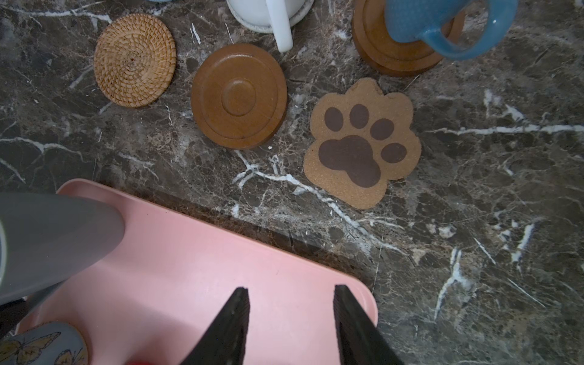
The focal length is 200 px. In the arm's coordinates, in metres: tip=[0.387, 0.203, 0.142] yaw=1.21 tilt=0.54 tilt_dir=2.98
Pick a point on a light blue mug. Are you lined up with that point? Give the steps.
Light blue mug: at (416, 19)
Spot straight below the gripper: (303, 239)
Offset right in the image ≈ 0.098 m
Offset up in the image ≈ 0.182 m
Image right, in the arm's axes = (cos(yaw), sin(yaw)) = (cos(1.21), sin(1.21)) = (0.353, 0.936)
Image up, in the arm's axes = (-sin(yaw), cos(yaw)) = (-0.936, 0.353)
Move = offset right × image right + offset up × image up = 0.098 × (0.353, 0.936) + 0.182 × (-0.936, 0.353) = (-0.136, 0.156) m
Target = tip + move = (0.387, 0.203) + (-0.136, 0.156) = (0.251, 0.359) m
Length of the move = √((-0.136)² + 0.156²) = 0.207 m
Lined up (within 0.02 m)? 0.207 ≥ 0.02, so no
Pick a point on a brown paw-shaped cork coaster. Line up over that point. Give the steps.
Brown paw-shaped cork coaster: at (366, 148)
Spot straight below the gripper: (303, 239)
Offset right in the image ≈ 0.065 m
Offset up in the image ≈ 0.090 m
Image right, in the arm's axes = (cos(yaw), sin(yaw)) = (cos(1.21), sin(1.21)) = (0.353, 0.936)
Image up, in the arm's axes = (-sin(yaw), cos(yaw)) = (-0.936, 0.353)
Move = offset right × image right + offset up × image up = 0.065 × (0.353, 0.936) + 0.090 × (-0.936, 0.353) = (-0.061, 0.093) m
Target = tip + move = (0.387, 0.203) + (-0.061, 0.093) = (0.326, 0.296) m
Length of the move = √((-0.061)² + 0.093²) = 0.111 m
Lined up already (within 0.02 m)? 0.111 ≥ 0.02, so no
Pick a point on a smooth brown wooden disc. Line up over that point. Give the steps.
Smooth brown wooden disc: at (238, 92)
Spot straight below the gripper: (303, 239)
Offset right in the image ≈ -0.072 m
Offset up in the image ≈ 0.152 m
Image right, in the arm's axes = (cos(yaw), sin(yaw)) = (cos(1.21), sin(1.21)) = (0.353, 0.936)
Image up, in the arm's axes = (-sin(yaw), cos(yaw)) = (-0.936, 0.353)
Move = offset right × image right + offset up × image up = -0.072 × (0.353, 0.936) + 0.152 × (-0.936, 0.353) = (-0.168, -0.014) m
Target = tip + move = (0.387, 0.203) + (-0.168, -0.014) = (0.219, 0.189) m
Length of the move = √((-0.168)² + (-0.014)²) = 0.169 m
Lined up already (within 0.02 m)? 0.169 ≥ 0.02, so no
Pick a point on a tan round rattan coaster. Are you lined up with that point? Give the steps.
Tan round rattan coaster: at (134, 58)
Spot straight below the gripper: (303, 239)
Offset right in the image ≈ -0.202 m
Offset up in the image ≈ 0.198 m
Image right, in the arm's axes = (cos(yaw), sin(yaw)) = (cos(1.21), sin(1.21)) = (0.353, 0.936)
Image up, in the arm's axes = (-sin(yaw), cos(yaw)) = (-0.936, 0.353)
Move = offset right × image right + offset up × image up = -0.202 × (0.353, 0.936) + 0.198 × (-0.936, 0.353) = (-0.257, -0.119) m
Target = tip + move = (0.387, 0.203) + (-0.257, -0.119) = (0.130, 0.084) m
Length of the move = √((-0.257)² + (-0.119)²) = 0.283 m
Lined up (within 0.02 m)? 0.283 ≥ 0.02, so no
